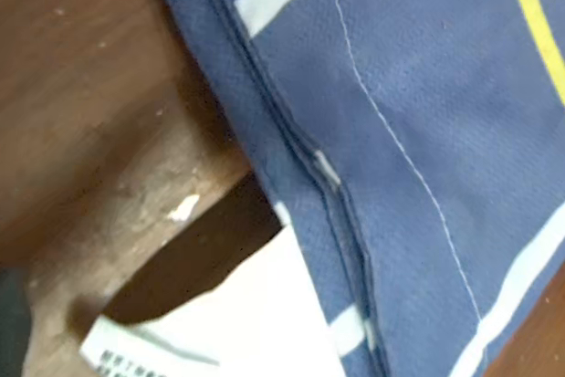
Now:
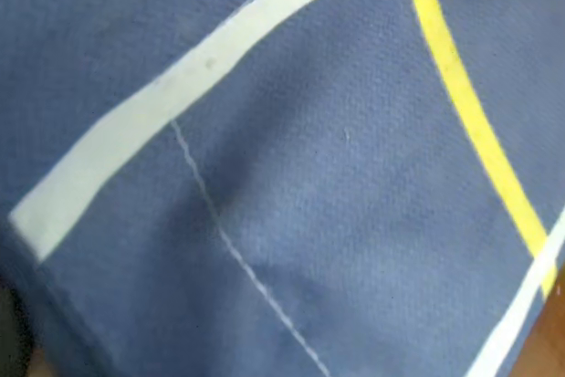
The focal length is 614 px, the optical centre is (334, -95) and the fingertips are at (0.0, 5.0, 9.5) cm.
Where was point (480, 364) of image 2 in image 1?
[545, 234]
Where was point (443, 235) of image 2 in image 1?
[517, 123]
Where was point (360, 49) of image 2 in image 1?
out of view
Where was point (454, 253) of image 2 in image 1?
[526, 140]
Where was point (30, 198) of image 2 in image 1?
out of view
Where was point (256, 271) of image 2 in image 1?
[377, 105]
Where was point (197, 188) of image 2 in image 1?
[341, 29]
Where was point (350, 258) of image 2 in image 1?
[444, 122]
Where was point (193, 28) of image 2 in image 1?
out of view
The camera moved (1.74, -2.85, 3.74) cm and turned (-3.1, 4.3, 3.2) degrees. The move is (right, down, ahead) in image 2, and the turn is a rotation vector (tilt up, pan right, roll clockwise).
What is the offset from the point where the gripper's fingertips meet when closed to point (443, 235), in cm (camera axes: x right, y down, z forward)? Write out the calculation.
Match in image 1: (517, 123)
Lens distortion: small
With the camera's turn undone = (517, 123) rotated by (3.1, -4.3, -3.2) degrees = (476, 74)
Parallax in y = 74 - 235 = -161 px
Pixels from centre = 74 - (-95) = 169 px
Depth = (focal length × move down - pixels from centre × move ahead) / parallax = (614 × (-2.85) - 169 × 3.74) / (-161) = (-1749.9 - 632.06) / (-161) = -2381.96 / (-161) = 14.8 cm
Right of the camera ≈ 2.6 cm
Down from the camera ≈ 7.4 cm
Offset = (right, down, depth) - fingertips = (2.6, 7.4, 14.8) - (0.0, 5.0, 9.5) = (2.6, 2.4, 5.3) cm
Is that point where the fingertips would close? no
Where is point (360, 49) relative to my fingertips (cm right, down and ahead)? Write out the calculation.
Match in image 1: out of view, so can't triangulate
Depth by eye ≈ 14.0 cm
Right of the camera ≈ 0.6 cm
Down from the camera ≈ 3.1 cm
Offset = (right, down, depth) - fingertips = (0.6, 3.1, 14.0) - (0.0, 5.0, 9.5) = (0.6, -1.9, 4.5) cm
Is that point where the fingertips would close? no
